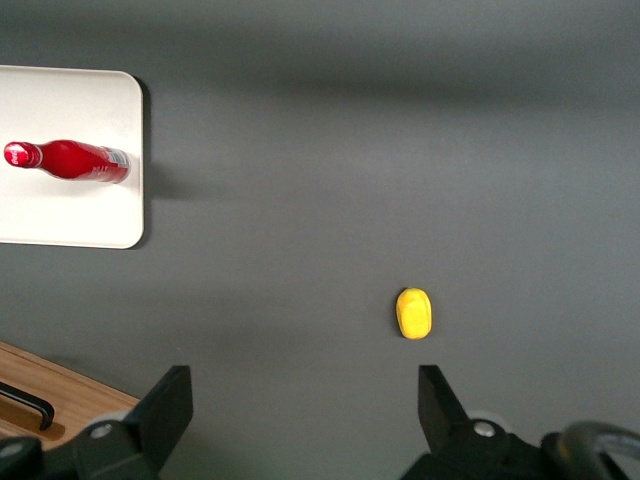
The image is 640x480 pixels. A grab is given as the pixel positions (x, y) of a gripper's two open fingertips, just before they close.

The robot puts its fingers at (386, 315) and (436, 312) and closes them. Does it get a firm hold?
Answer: Yes

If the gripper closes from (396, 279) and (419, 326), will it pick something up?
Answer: No

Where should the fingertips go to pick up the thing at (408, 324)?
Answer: [[389, 311], [433, 310]]

